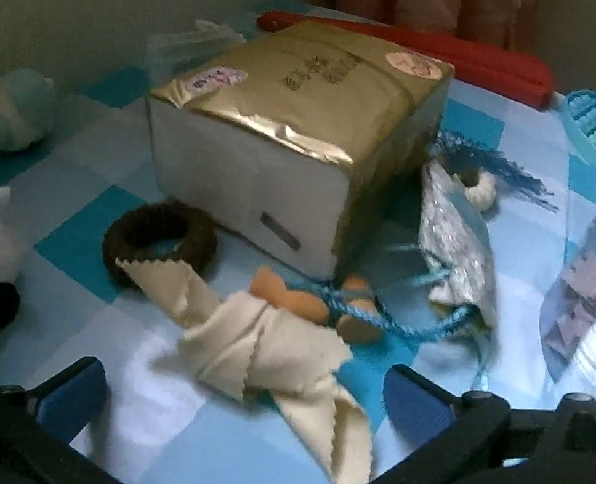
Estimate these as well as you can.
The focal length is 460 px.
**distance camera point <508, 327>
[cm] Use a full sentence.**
Seen from the camera, point <508, 327> lies at a depth of 17.9 cm.

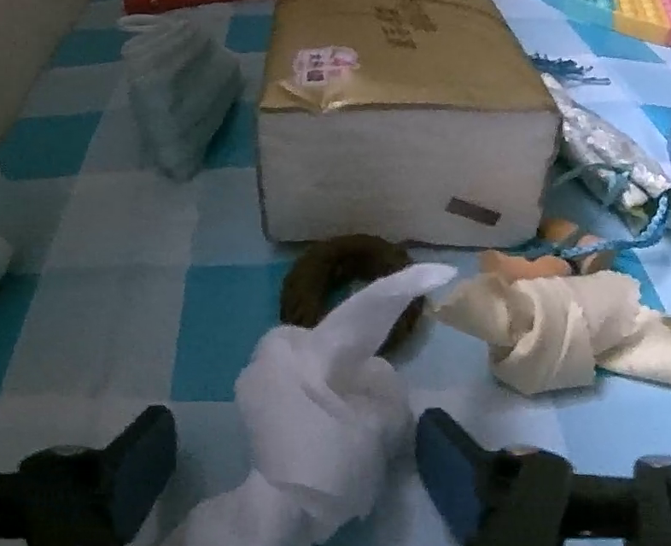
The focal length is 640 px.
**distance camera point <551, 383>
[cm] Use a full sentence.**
Seen from the camera, point <551, 383> lies at a depth of 16.9 cm.

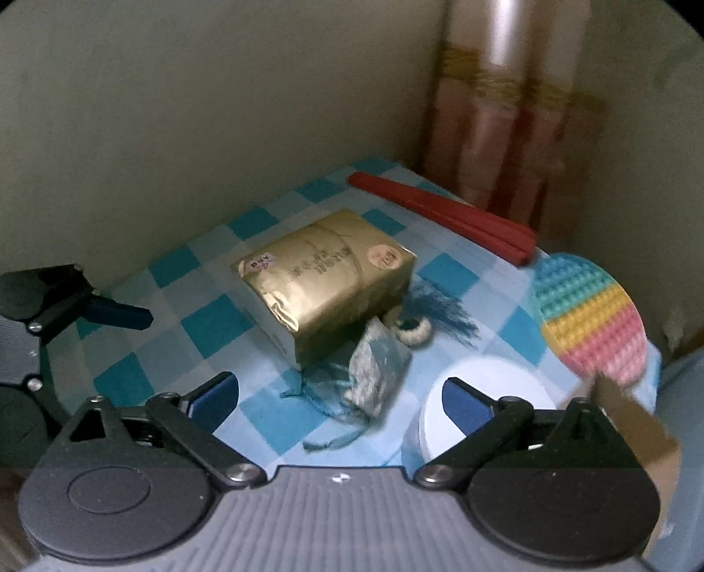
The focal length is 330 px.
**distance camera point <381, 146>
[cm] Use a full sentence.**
Seen from the camera, point <381, 146> lies at a depth of 52.0 cm.

